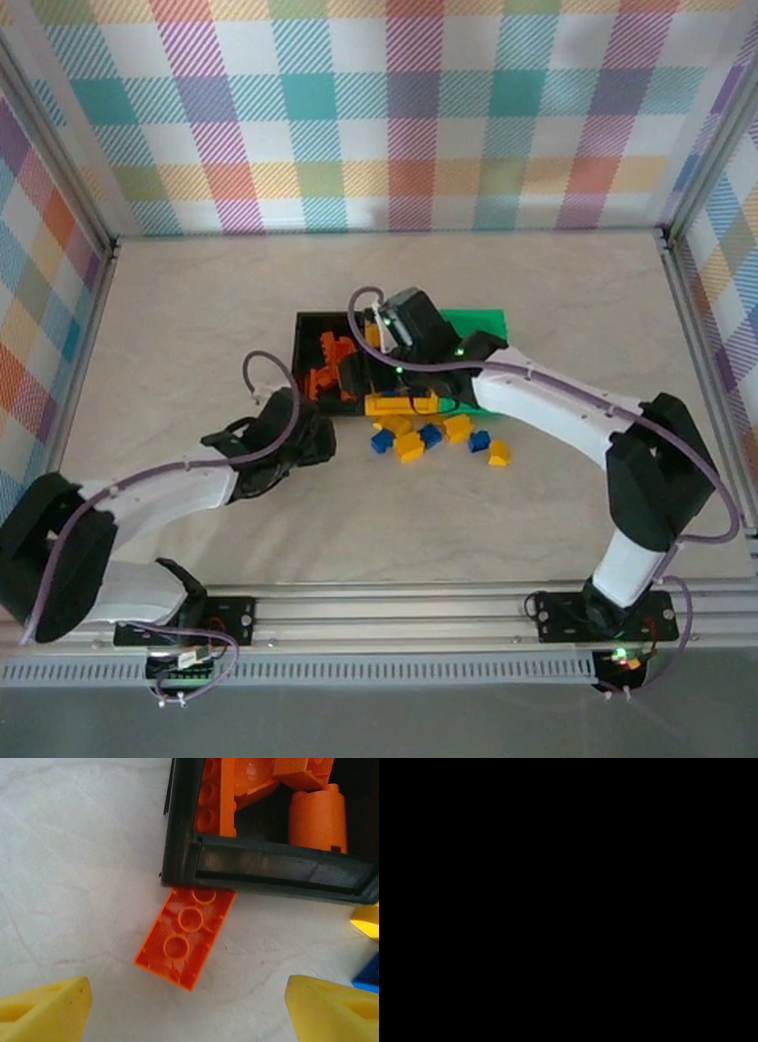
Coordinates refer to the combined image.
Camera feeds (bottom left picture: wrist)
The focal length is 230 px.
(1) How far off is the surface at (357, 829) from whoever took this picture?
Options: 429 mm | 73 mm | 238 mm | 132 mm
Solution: 132 mm
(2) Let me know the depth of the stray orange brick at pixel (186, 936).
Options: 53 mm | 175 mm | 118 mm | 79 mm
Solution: 118 mm
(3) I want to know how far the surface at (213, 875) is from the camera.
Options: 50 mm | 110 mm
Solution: 110 mm
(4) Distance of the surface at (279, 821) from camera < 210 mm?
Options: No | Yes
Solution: Yes
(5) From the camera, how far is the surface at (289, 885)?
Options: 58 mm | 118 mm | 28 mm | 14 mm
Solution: 118 mm
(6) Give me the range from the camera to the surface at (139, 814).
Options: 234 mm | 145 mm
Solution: 145 mm
